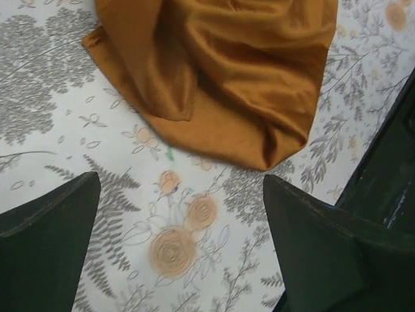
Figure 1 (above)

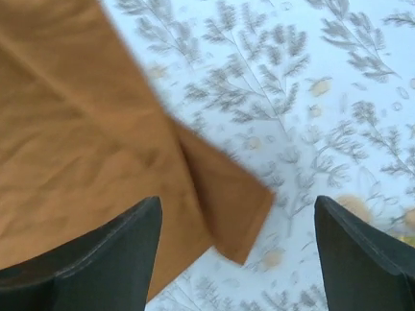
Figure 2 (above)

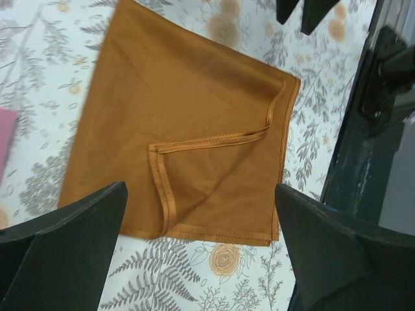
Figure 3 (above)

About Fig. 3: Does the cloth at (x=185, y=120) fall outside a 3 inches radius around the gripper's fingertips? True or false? true
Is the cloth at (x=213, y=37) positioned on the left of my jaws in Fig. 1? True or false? false
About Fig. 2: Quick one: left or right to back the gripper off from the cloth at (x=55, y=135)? right
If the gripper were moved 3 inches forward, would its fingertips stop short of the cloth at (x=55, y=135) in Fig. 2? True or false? true
